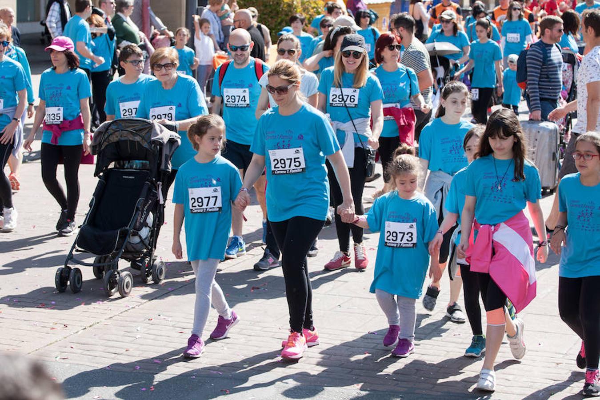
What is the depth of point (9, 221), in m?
15.123
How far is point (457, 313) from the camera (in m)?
10.633
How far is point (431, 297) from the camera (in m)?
10.719
